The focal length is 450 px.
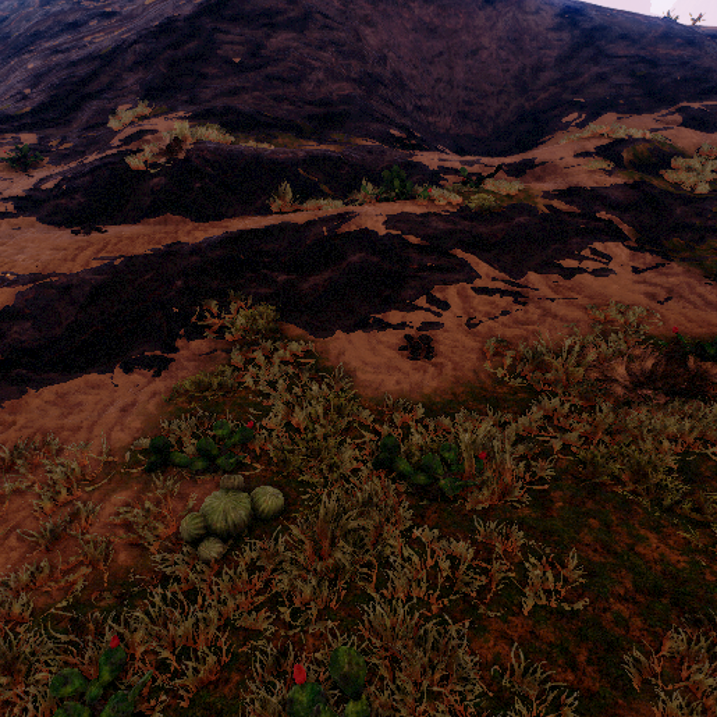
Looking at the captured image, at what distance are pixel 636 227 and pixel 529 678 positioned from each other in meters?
7.66

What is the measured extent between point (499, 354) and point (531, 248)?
2.69 metres

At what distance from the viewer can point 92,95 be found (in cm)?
1160

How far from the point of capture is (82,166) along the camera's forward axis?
27.8 feet

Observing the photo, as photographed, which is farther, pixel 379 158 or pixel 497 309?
pixel 379 158

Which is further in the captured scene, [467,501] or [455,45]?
[455,45]

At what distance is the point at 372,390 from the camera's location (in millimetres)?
4421

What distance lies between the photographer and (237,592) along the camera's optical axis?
2441mm

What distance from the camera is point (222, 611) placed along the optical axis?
2330 millimetres

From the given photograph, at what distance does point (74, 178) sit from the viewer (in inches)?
323

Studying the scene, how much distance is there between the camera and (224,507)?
9.35ft

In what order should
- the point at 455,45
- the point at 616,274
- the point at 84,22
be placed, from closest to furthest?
the point at 616,274 → the point at 455,45 → the point at 84,22

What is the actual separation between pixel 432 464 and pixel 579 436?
4.67 ft

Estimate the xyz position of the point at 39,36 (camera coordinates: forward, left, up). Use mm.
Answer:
(17484, 12716, 12793)

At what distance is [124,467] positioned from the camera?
363 centimetres

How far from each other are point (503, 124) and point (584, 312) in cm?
1117

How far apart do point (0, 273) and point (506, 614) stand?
7.04 meters

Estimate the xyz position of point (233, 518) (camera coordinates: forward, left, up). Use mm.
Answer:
(2815, 803, -1027)

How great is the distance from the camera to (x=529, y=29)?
1555 centimetres

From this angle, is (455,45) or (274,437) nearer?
(274,437)

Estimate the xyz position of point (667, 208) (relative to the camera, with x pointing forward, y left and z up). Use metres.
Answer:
(8.01, -5.41, 2.63)

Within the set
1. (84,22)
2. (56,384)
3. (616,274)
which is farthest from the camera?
(84,22)

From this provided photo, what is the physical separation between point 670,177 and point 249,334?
8.77 m
